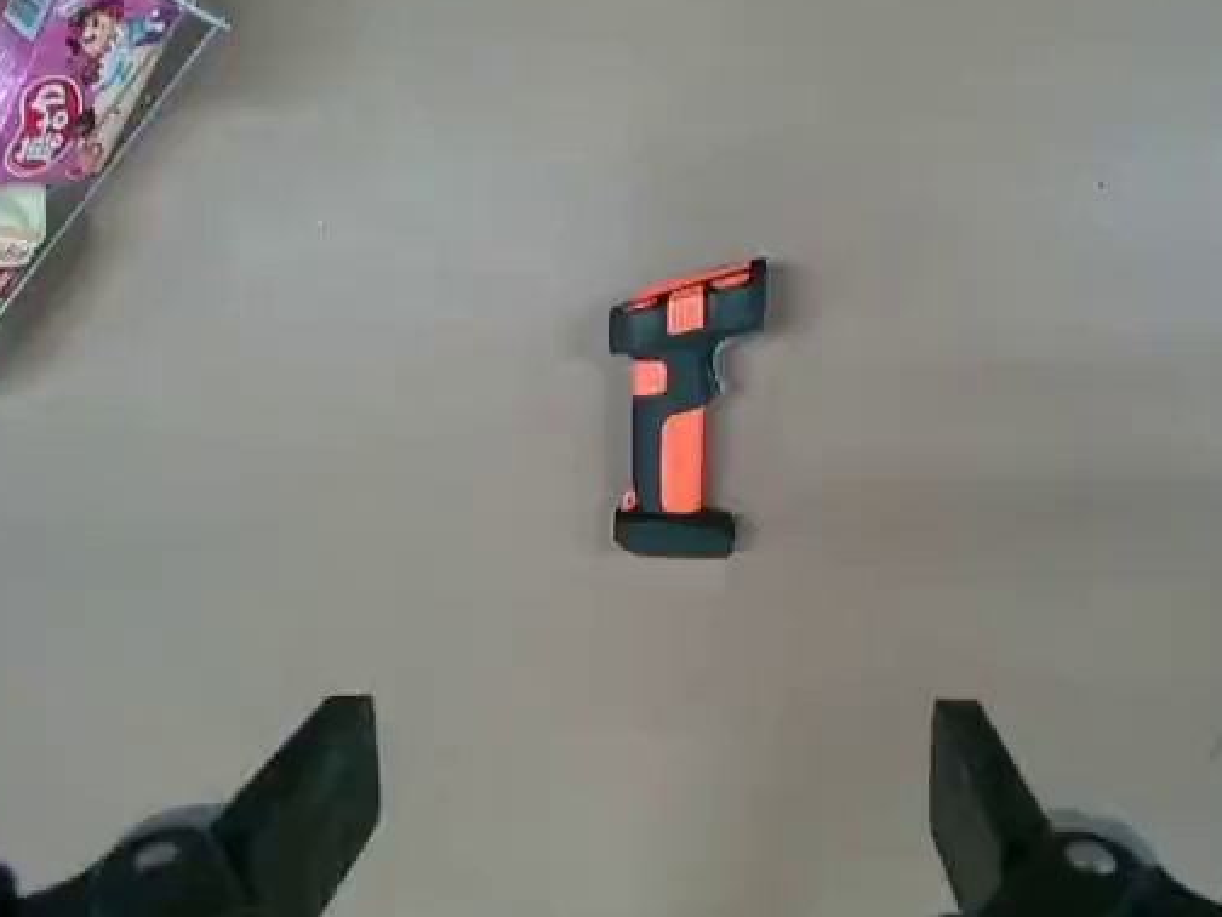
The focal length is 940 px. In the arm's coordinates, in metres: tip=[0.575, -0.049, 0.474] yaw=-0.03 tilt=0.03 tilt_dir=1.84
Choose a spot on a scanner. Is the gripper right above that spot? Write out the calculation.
Scanner: pixel (680, 403)
Going straight down, the gripper lands at: (715, 413)
Offset right in the picture: about -0.021 m
Offset up in the picture: about 0.010 m
Picture right, in the arm's axes = (cos(yaw), sin(yaw)) = (cos(-0.03), sin(-0.03)) = (1.000, -0.030)
Picture up, in the arm's axes = (-sin(yaw), cos(yaw)) = (0.030, 1.000)
Move = offset right * picture right + offset up * picture up = -0.021 * (1.000, -0.030) + 0.010 * (0.030, 1.000) = (-0.021, 0.011) m
Target = tip + move = (0.575, -0.049) + (-0.021, 0.011) = (0.554, -0.038) m
Distance to move = sqrt((-0.021)^2 + 0.011^2) = 0.024 m
Lined up (within 0.02 m)? 0.024 >= 0.02, so no
